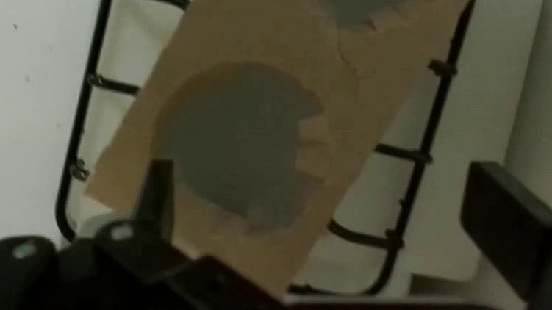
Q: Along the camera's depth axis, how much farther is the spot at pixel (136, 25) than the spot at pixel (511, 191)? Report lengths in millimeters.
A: Approximately 189 millimetres.
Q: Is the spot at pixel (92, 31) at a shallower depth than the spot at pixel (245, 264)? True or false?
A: False.
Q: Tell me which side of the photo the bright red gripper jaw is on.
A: The gripper jaws are black, not red.
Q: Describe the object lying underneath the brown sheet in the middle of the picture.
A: It is a dark wire frame with rounded corners, like a rack or basket.
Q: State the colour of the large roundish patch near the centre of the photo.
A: The patch is grey.
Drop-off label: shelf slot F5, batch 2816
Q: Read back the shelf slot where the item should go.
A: The item should go in shelf slot F5.
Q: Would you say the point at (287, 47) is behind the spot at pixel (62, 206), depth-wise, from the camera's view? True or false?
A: False.
